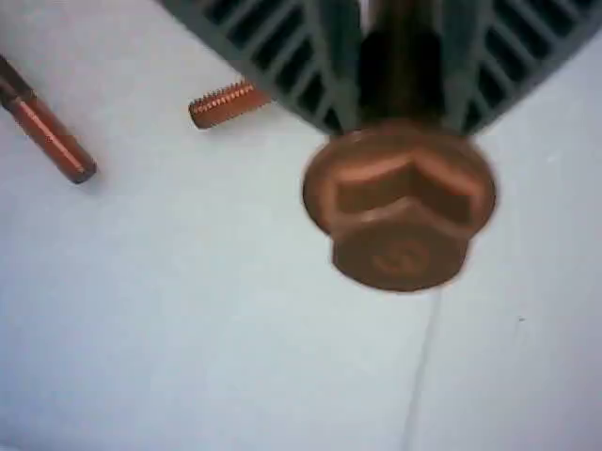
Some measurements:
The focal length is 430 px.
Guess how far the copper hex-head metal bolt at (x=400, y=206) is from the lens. About 6.2cm
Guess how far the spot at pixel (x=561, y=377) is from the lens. About 28.2cm
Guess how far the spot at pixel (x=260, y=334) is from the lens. About 27.7cm
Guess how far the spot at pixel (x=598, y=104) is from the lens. About 26.9cm
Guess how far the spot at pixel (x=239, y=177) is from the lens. About 27.0cm
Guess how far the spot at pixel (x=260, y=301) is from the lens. About 27.6cm
